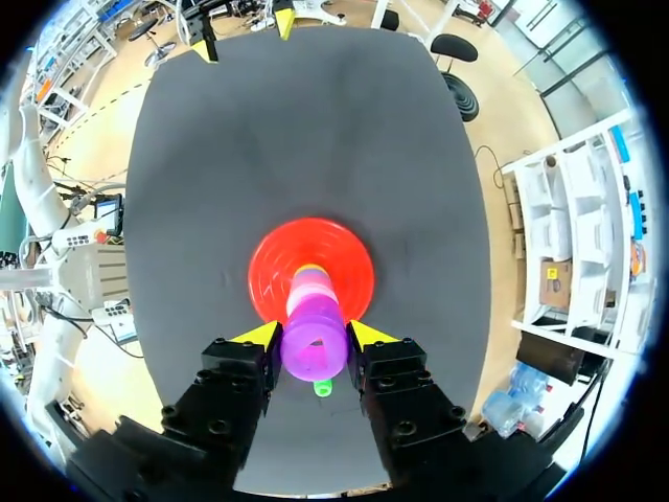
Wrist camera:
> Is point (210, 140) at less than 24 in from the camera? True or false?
True
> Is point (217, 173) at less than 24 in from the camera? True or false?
True
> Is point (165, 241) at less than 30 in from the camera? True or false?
True
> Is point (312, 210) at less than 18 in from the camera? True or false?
True
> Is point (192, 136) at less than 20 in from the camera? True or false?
True
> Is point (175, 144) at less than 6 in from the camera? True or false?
False
